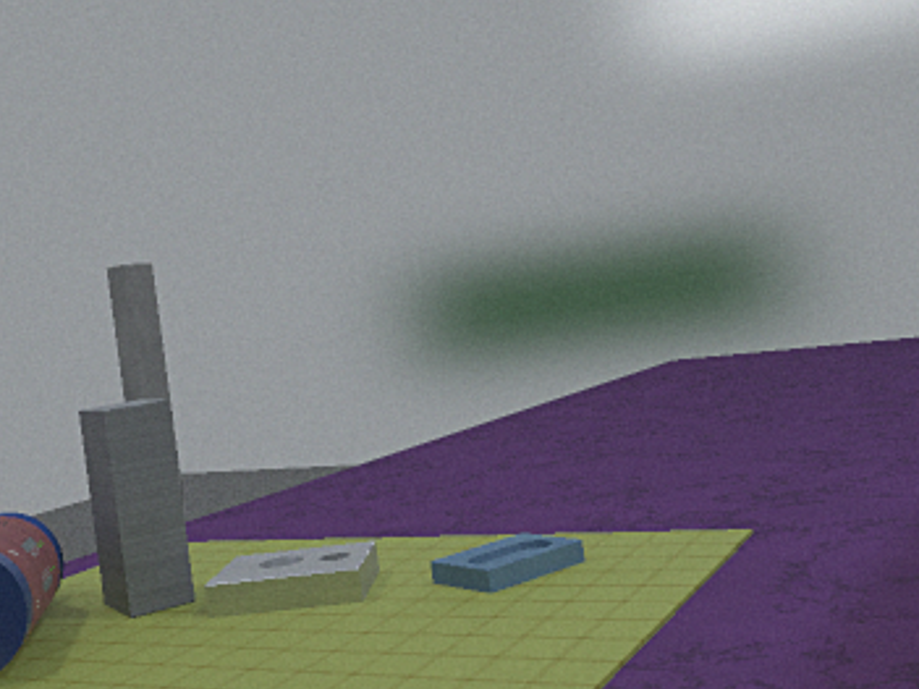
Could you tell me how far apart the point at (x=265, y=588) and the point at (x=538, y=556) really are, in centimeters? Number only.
13.7
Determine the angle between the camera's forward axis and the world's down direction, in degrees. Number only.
88
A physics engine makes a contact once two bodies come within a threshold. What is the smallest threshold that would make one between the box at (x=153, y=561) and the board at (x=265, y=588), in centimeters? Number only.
1.8
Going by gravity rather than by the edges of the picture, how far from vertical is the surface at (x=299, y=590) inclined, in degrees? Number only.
1
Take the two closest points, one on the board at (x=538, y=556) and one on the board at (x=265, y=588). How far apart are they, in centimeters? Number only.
3.3
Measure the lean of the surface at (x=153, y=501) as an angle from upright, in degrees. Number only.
0
